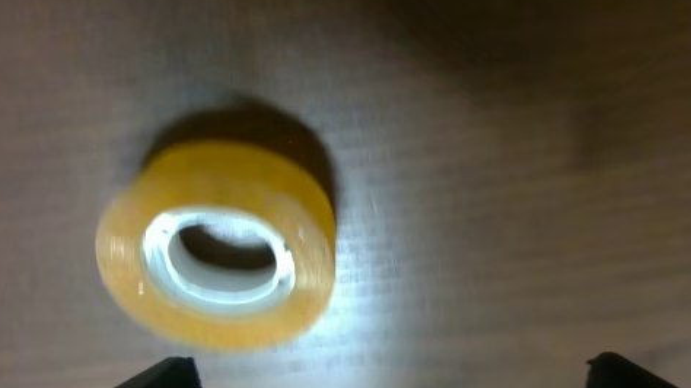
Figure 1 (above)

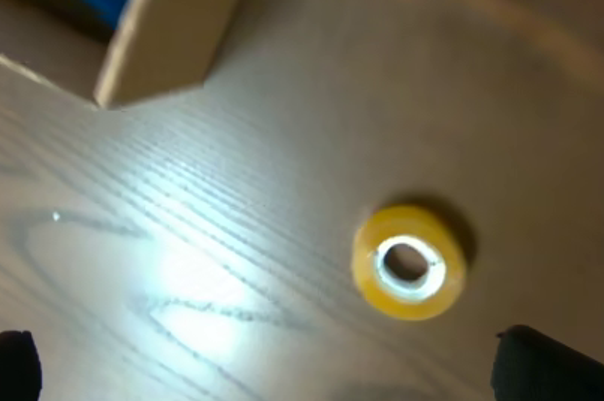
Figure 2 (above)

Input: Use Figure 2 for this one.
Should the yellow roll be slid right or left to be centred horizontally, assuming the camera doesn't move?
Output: left
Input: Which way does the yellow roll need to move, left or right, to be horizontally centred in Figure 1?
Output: right
